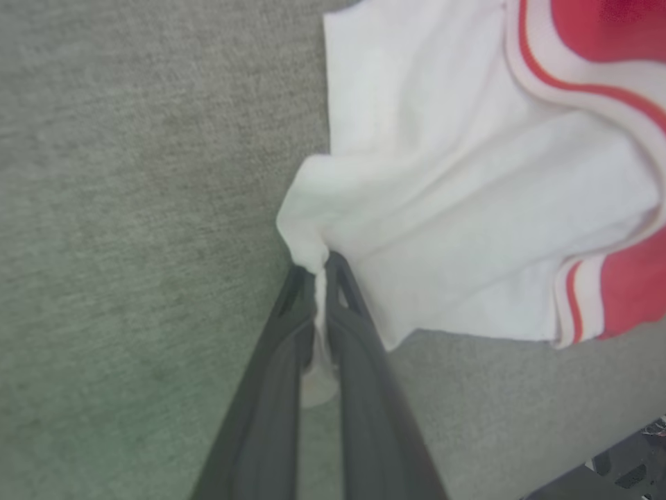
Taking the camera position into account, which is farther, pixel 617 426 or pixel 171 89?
pixel 617 426

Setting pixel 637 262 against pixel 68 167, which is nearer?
pixel 68 167

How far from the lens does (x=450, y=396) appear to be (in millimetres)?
118

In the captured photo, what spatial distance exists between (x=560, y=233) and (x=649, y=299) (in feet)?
0.176

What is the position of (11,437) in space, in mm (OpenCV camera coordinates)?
(-84, 49, 85)

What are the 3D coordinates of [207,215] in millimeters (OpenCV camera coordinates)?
(-33, -9, 89)

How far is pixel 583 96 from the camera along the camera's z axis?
9.7cm

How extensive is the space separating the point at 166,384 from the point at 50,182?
0.059m

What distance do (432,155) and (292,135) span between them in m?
0.039

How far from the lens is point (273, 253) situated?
0.310 ft

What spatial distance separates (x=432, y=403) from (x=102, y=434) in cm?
10.0

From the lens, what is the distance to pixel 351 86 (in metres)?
0.090

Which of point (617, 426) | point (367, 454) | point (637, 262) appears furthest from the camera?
point (617, 426)

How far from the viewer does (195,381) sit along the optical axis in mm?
95

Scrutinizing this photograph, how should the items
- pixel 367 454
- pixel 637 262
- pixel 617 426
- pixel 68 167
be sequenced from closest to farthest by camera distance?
pixel 367 454
pixel 68 167
pixel 637 262
pixel 617 426

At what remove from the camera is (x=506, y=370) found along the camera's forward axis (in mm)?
122

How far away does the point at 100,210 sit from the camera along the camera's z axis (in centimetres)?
8.3

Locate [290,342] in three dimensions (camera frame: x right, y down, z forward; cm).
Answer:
(-0.9, 1.9, 7.2)

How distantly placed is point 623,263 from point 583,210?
3.2cm

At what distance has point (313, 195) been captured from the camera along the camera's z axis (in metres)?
0.090

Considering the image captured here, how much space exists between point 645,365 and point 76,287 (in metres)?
0.203

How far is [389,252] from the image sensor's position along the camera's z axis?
97 mm

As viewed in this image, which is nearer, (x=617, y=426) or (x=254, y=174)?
(x=254, y=174)
